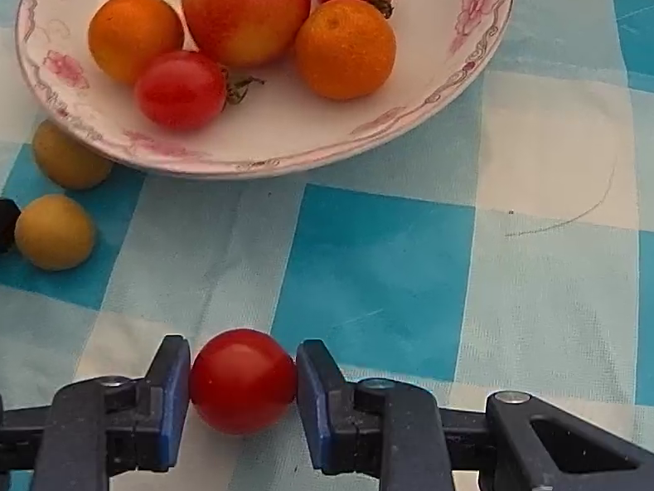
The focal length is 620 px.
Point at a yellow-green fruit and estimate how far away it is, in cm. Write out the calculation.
Location: (56, 234)
Opposite edges: (26, 205), (82, 261)
Size in pixels = √((82 − 26)² + (261 − 205)²) = 79 px
Physical size ≈ 2.6 cm
Distance = focal length × physical size ÷ size in pixels = 620 × 2.6 ÷ 79 = 20.4 cm
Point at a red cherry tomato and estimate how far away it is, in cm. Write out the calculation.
Location: (244, 380)
Opposite edges: (204, 419), (279, 344)
Size in pixels = √((279 − 204)² + (419 − 344)²) = 106 px
Physical size ≈ 2.4 cm
Distance = focal length × physical size ÷ size in pixels = 620 × 2.4 ÷ 106 = 14.0 cm
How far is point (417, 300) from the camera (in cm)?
17.7
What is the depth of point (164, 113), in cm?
19.5
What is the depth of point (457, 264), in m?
0.180
